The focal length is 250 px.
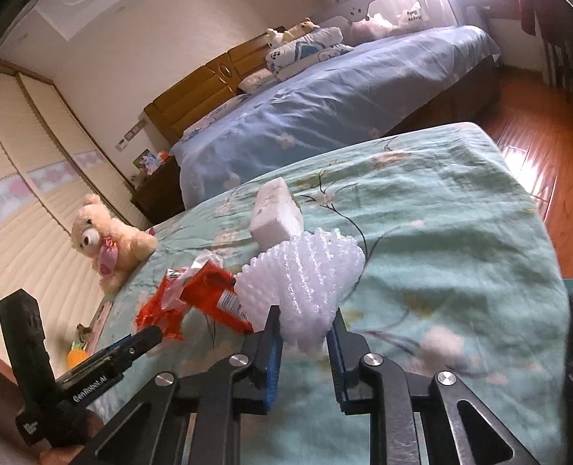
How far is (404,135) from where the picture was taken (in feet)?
0.907

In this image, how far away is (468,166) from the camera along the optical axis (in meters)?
0.179

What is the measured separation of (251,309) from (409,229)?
5.21 inches

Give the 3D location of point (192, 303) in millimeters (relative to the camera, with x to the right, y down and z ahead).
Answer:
(-75, 55, 180)

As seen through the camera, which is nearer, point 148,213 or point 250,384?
point 250,384

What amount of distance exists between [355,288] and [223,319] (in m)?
0.106

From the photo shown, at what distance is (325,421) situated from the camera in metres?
0.114

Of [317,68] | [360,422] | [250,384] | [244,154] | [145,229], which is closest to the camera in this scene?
[250,384]

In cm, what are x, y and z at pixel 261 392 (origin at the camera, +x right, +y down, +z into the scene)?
(-0.8, 4.8, 6.3)

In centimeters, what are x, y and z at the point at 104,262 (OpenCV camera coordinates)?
(-40.1, 5.6, 43.3)

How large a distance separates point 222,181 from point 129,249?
0.865ft

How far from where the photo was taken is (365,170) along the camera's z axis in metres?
0.264

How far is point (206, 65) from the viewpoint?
2.044m

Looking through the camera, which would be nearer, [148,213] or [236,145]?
[236,145]

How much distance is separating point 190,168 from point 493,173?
628 millimetres

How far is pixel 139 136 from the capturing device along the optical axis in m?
2.068

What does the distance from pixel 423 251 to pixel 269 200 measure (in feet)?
0.457

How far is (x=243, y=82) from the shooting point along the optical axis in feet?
7.189

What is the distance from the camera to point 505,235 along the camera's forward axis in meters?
0.122

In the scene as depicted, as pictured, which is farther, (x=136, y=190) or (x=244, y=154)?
(x=136, y=190)

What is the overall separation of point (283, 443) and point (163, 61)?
290.6cm

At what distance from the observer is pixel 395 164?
0.243 meters

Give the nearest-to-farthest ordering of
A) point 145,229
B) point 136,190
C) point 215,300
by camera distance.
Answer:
point 215,300
point 145,229
point 136,190
